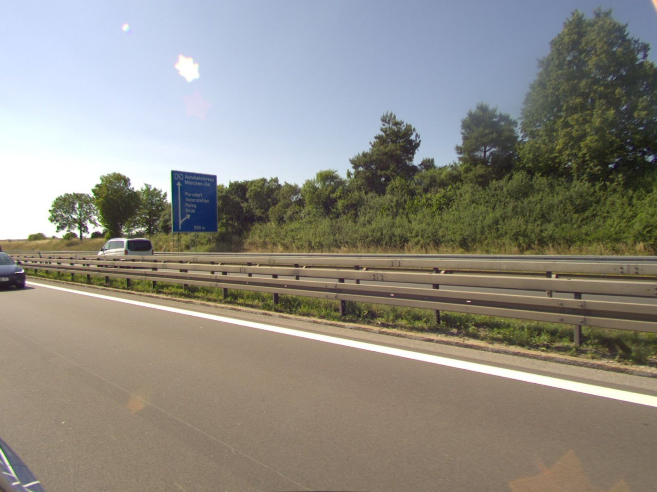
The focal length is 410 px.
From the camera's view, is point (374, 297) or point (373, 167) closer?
point (374, 297)

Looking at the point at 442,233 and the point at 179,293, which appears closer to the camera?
the point at 179,293

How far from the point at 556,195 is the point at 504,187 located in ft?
9.65

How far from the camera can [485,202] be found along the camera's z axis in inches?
1024

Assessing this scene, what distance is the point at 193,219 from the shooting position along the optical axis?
41.7 metres

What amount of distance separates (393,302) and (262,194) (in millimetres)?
36789

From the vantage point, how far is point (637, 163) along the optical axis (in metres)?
24.9

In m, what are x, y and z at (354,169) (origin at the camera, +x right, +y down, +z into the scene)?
(2.24, -6.25, 34.48)

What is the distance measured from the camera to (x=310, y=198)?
3467 cm

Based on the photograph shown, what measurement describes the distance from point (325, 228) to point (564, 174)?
16975 millimetres

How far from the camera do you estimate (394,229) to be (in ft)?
91.2

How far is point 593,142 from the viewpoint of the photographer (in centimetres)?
2187

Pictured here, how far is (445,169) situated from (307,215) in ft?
42.1

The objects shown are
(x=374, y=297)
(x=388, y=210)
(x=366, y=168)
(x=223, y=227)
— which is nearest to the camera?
(x=374, y=297)

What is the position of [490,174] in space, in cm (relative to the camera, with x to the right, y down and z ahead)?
(1084, -467, 2751)

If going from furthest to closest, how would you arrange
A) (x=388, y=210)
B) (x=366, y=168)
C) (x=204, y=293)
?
(x=366, y=168)
(x=388, y=210)
(x=204, y=293)

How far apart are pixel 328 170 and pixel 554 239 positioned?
2093 cm

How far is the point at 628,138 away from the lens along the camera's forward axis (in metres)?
22.1

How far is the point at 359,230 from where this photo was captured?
1173 inches

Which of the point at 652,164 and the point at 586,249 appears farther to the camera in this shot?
the point at 652,164

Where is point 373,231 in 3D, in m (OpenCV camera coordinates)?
(3.17, -1.01, 28.92)

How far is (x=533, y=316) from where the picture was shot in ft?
17.8

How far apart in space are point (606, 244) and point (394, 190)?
14.9 metres
